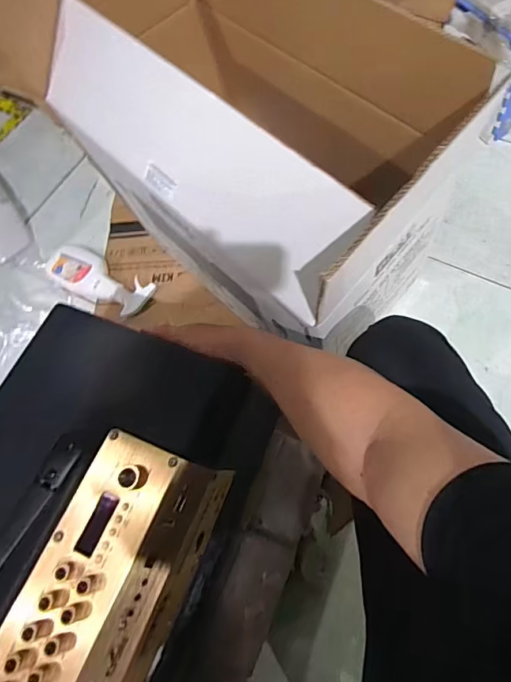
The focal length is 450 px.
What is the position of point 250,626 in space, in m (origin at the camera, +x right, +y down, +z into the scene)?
(0.006, 0.364, 0.709)

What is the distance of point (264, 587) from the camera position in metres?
0.714

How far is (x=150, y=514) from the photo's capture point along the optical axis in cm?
48.9

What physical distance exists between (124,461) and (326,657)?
0.531 m

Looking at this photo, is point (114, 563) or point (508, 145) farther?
point (508, 145)

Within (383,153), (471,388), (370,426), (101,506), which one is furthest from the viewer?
(383,153)

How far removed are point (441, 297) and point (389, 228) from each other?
47.1cm

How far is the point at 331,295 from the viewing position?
484 mm

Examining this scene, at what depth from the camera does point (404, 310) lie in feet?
2.977

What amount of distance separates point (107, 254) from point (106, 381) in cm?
62.9

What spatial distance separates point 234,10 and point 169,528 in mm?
735

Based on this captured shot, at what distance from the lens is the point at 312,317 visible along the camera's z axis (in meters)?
0.505

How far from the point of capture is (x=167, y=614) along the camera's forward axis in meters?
0.551

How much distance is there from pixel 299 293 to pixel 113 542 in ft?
0.944

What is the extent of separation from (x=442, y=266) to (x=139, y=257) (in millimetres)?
689

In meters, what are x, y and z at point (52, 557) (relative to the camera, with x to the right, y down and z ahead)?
(-0.172, 0.180, 0.494)

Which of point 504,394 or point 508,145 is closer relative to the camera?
point 504,394

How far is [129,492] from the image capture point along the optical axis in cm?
49.2

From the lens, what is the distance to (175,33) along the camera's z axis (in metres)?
0.750

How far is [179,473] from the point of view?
49.8cm

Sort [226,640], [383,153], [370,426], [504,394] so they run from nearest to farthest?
1. [370,426]
2. [383,153]
3. [226,640]
4. [504,394]

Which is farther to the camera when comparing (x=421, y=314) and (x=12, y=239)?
(x=12, y=239)

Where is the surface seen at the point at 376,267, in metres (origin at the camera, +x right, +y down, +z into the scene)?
(0.157, -0.098, 0.549)
